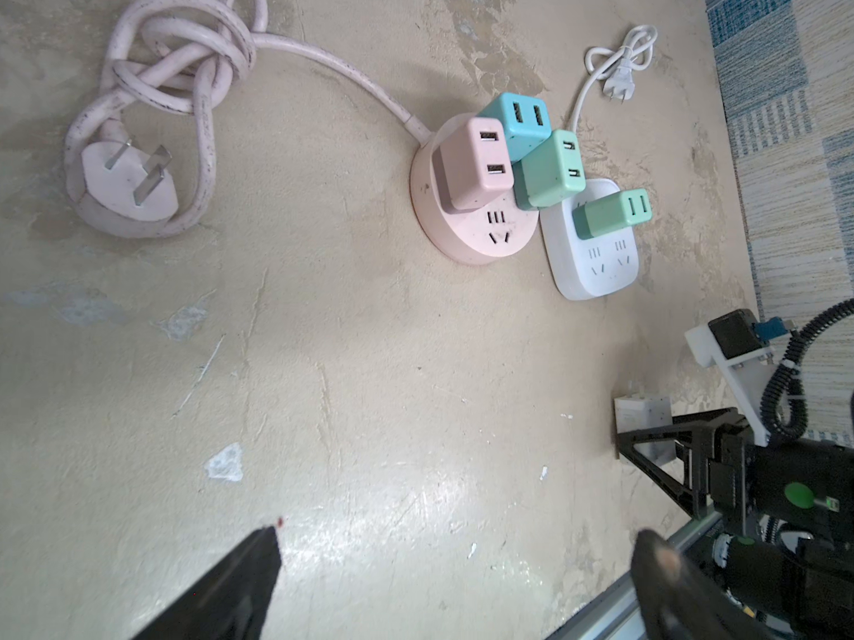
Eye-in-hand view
- As pictured, is the white adapter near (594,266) to the right or the left of the gripper fingers?
= right
- Judging by the photo, are the gripper fingertips left of the green plug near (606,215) or right of it?
= left
- If the gripper moves 0.5m straight forward, do its fingertips undershoot the position level with the green plug? True or false?
= False
